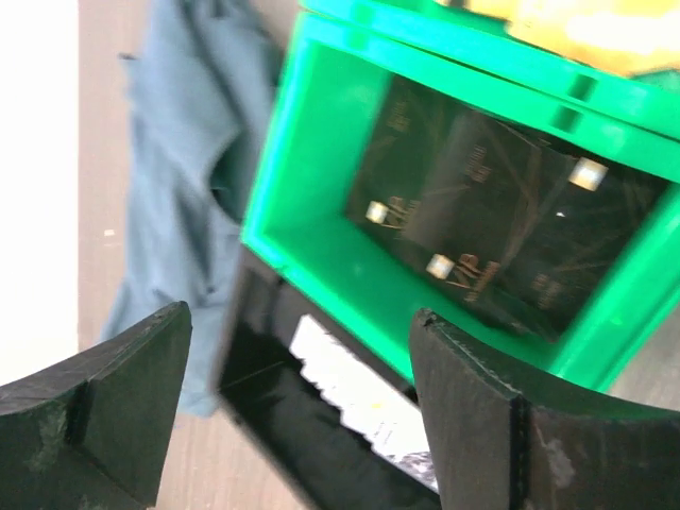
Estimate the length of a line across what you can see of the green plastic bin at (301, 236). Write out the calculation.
Actual size ≈ 18.3 cm
Edge pixels: (261, 160), (673, 307)
Size in pixels = √((673 − 261)² + (307 − 160)²) = 437 px
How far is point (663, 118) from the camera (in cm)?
12.8
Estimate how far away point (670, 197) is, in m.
0.157
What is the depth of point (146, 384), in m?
0.108
